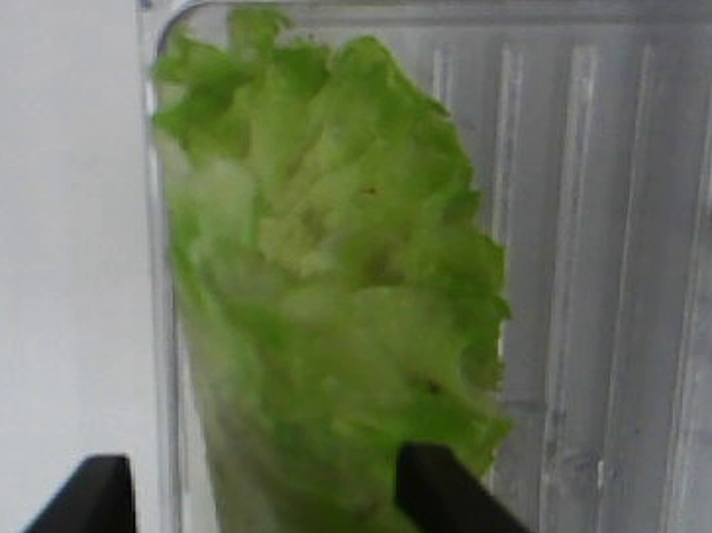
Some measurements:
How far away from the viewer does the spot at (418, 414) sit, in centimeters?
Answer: 15.5 centimeters
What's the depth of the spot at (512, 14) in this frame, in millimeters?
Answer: 160 millimeters
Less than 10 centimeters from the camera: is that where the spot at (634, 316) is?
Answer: nope
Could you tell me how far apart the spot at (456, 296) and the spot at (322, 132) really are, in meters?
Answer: 0.039 meters
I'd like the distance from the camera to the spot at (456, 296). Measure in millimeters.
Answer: 160 millimeters
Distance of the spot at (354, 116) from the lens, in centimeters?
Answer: 14.2 centimeters
